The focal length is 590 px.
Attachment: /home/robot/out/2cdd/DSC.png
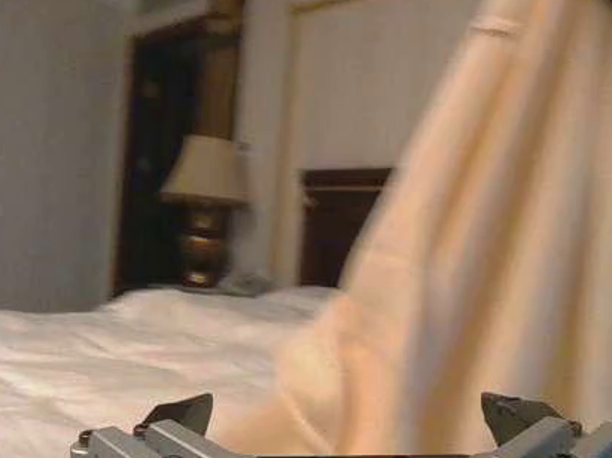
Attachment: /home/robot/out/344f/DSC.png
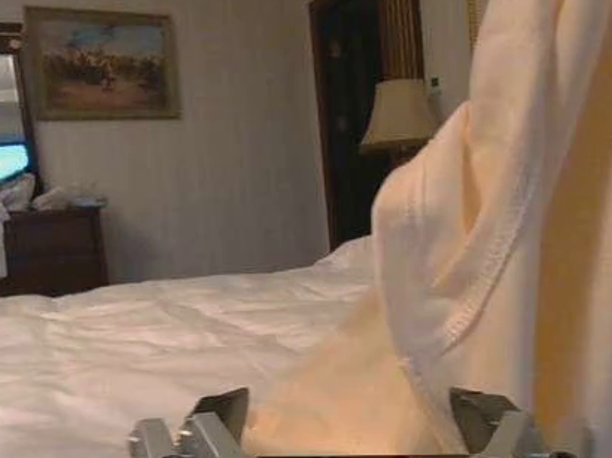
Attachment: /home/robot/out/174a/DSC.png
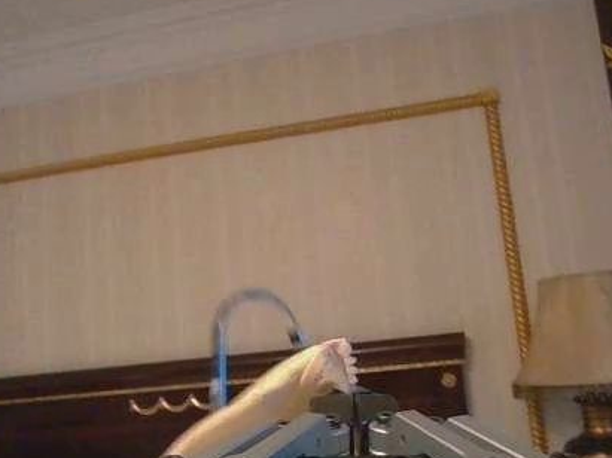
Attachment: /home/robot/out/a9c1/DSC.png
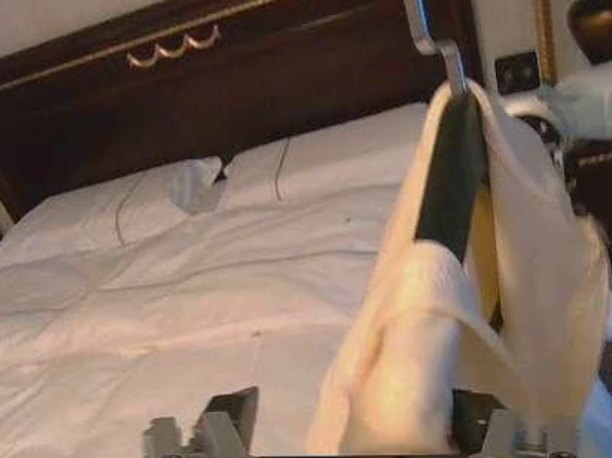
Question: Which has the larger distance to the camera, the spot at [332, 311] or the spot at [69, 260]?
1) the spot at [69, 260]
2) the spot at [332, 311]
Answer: 1) the spot at [69, 260]

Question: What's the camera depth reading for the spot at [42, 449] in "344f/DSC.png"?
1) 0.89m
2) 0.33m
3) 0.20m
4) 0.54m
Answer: 4) 0.54m

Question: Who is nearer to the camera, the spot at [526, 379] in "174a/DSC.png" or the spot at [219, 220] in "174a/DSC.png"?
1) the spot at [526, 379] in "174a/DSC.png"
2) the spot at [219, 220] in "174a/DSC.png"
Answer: 1) the spot at [526, 379] in "174a/DSC.png"

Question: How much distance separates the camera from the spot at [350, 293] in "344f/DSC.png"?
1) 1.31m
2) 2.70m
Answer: 1) 1.31m

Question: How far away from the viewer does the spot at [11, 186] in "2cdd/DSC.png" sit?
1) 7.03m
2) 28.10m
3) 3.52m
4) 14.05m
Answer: 3) 3.52m

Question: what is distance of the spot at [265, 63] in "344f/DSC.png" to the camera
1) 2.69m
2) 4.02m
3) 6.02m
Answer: 2) 4.02m

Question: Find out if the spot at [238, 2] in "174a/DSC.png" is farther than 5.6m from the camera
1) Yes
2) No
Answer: 2) No

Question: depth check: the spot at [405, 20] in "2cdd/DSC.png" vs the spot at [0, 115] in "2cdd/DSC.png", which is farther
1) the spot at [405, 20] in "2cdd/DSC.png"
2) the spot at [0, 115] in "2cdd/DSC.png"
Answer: 2) the spot at [0, 115] in "2cdd/DSC.png"

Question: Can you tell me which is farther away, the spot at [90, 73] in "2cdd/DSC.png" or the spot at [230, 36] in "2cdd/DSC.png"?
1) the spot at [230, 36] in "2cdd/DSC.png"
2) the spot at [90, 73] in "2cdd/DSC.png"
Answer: 2) the spot at [90, 73] in "2cdd/DSC.png"

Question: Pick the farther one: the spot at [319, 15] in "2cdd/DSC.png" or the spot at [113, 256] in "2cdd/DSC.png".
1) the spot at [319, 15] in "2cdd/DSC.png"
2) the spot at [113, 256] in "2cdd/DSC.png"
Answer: 2) the spot at [113, 256] in "2cdd/DSC.png"

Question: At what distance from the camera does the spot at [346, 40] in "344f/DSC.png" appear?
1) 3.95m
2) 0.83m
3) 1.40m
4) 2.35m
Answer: 1) 3.95m

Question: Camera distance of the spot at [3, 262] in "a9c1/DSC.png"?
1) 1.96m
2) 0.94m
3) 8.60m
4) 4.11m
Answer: 1) 1.96m

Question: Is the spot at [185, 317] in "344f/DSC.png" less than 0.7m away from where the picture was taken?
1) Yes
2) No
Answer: 2) No

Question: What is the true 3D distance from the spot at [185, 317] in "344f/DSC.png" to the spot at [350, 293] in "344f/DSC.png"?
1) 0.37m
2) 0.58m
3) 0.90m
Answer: 1) 0.37m

